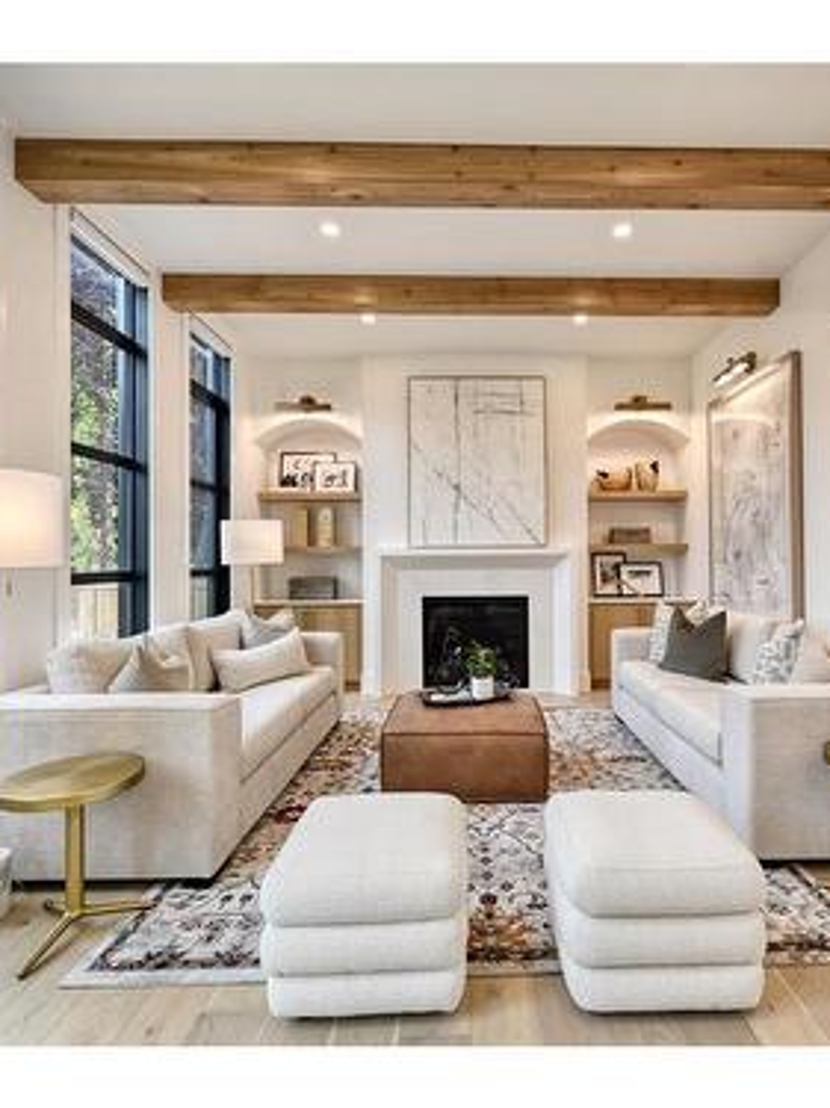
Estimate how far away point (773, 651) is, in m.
3.082
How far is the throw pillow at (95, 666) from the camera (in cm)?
262.3
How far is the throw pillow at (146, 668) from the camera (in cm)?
264.1
